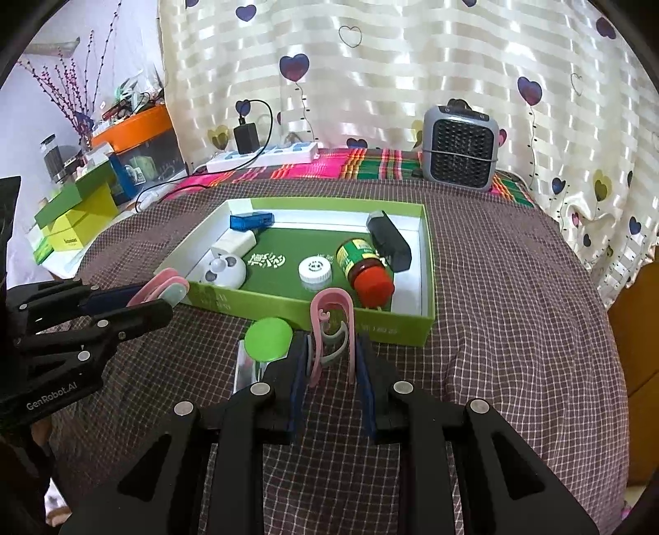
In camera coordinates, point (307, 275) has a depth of 20.2 centimeters.
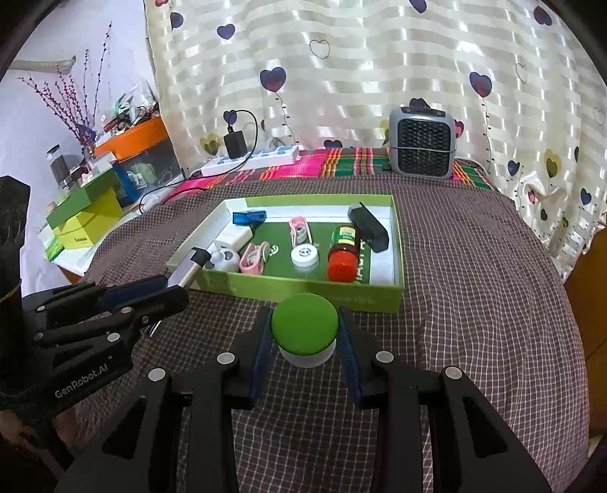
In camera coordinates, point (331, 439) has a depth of 11.8 centimeters.
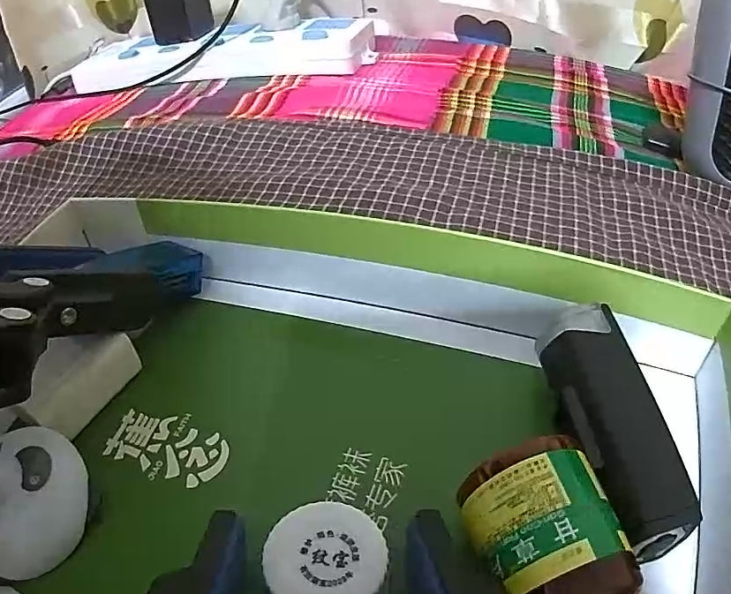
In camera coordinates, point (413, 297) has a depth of 17.1 centimeters.
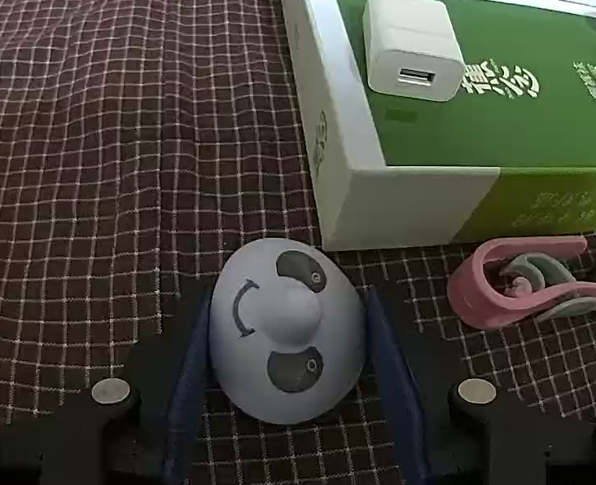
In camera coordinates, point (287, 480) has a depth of 10.9 centimeters.
